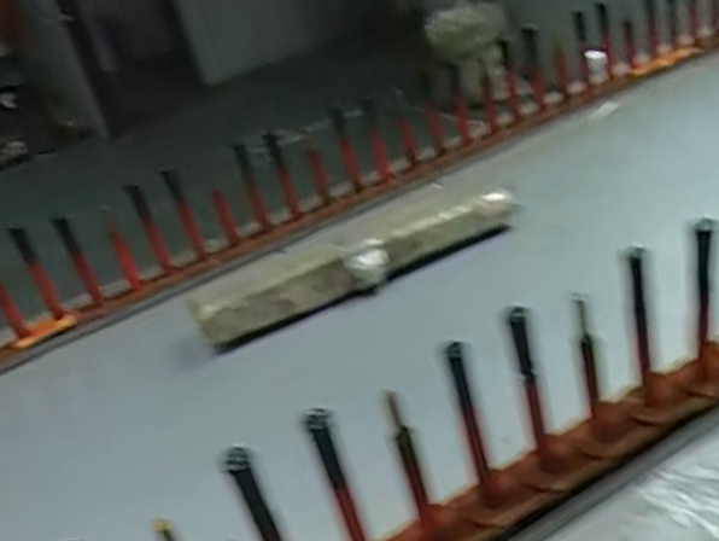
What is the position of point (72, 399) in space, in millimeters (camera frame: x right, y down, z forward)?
(-369, 165, 974)

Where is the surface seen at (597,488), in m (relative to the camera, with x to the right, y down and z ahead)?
(0.173, 0.158, 0.548)

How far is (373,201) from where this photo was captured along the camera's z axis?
1110 mm

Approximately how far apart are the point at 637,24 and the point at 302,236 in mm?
649

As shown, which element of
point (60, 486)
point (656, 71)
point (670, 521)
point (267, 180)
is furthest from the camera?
point (656, 71)

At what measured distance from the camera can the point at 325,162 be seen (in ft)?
3.67

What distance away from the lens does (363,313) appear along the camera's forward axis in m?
0.91

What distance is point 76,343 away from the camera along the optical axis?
0.98 meters

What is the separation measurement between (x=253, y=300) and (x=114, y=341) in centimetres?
24.9

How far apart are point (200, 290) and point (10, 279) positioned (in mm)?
236

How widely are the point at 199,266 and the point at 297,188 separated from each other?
219mm

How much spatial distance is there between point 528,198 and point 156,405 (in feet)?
1.75

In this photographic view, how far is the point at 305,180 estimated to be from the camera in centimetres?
114.9

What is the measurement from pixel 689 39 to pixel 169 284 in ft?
3.06

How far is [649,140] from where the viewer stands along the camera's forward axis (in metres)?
0.99

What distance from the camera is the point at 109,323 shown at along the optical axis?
1.00 meters

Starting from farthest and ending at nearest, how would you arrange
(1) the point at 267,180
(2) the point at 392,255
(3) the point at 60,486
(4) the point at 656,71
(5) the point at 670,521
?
1. (4) the point at 656,71
2. (1) the point at 267,180
3. (3) the point at 60,486
4. (2) the point at 392,255
5. (5) the point at 670,521

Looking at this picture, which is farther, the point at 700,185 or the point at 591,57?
the point at 591,57

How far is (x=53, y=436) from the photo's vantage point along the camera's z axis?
972 millimetres

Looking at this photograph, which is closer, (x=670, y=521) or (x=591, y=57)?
(x=670, y=521)

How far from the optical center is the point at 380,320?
3.000 ft

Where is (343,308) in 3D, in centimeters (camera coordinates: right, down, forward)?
(-1.9, 4.5, 89.6)

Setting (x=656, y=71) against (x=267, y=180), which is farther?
(x=656, y=71)
